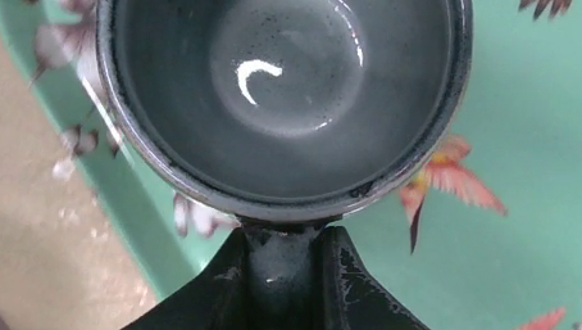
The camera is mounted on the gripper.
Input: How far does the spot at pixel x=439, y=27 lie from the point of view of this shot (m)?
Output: 0.11 m
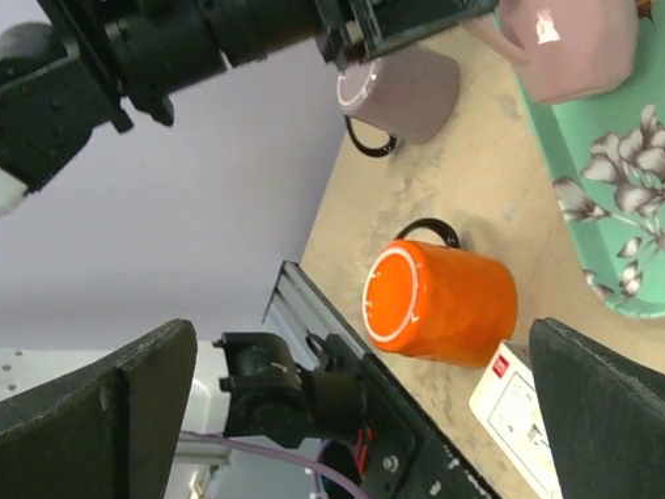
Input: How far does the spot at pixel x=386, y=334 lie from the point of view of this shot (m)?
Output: 0.40 m
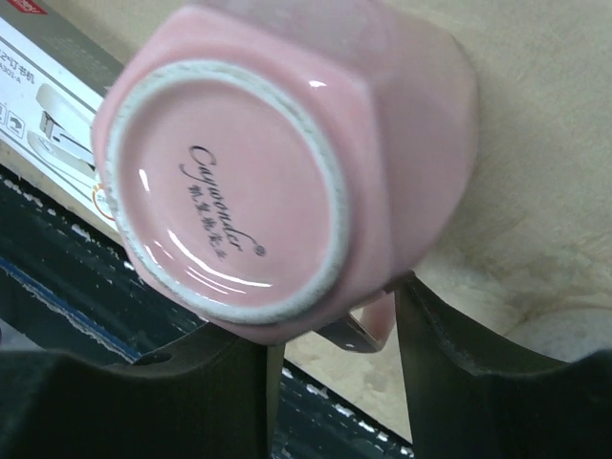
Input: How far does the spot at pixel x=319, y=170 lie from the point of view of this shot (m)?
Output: 0.06 m
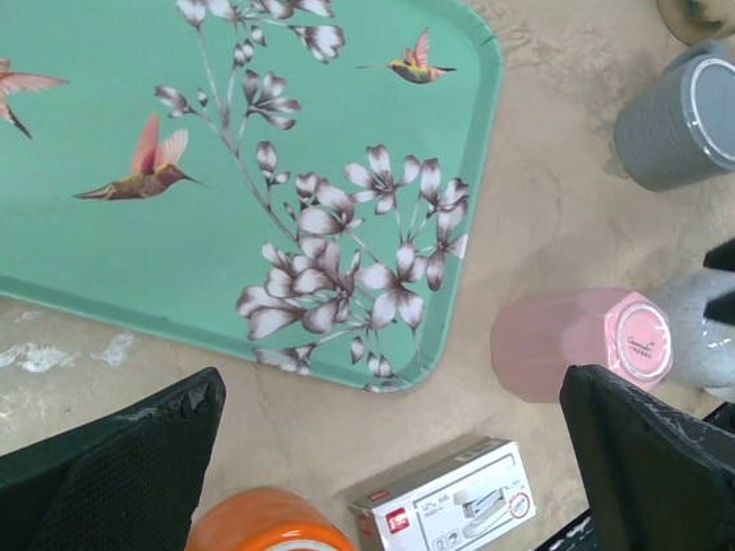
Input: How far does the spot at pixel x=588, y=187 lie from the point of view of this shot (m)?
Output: 0.48 m
